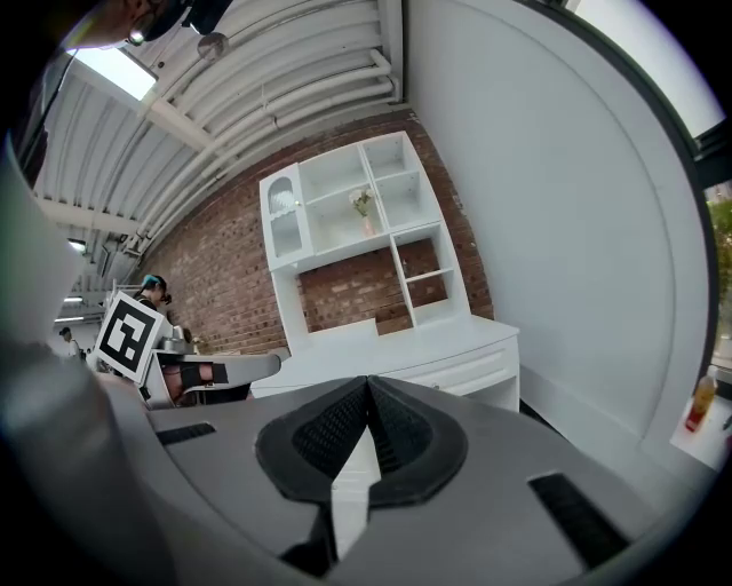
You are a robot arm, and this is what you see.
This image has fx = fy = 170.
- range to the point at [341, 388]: 8.7cm
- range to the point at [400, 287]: 115.8cm
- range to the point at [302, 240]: 90.0cm
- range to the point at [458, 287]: 82.9cm
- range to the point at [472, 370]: 46.8cm
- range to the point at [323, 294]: 123.0cm
